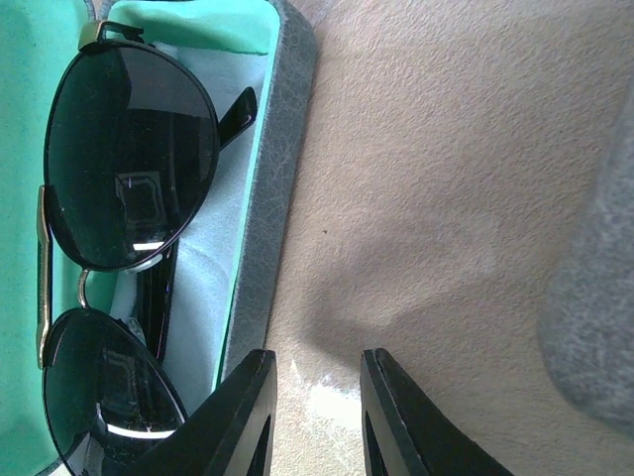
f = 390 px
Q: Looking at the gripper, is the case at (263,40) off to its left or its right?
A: left
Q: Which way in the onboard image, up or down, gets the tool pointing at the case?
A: up
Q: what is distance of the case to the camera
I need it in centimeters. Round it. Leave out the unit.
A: 9
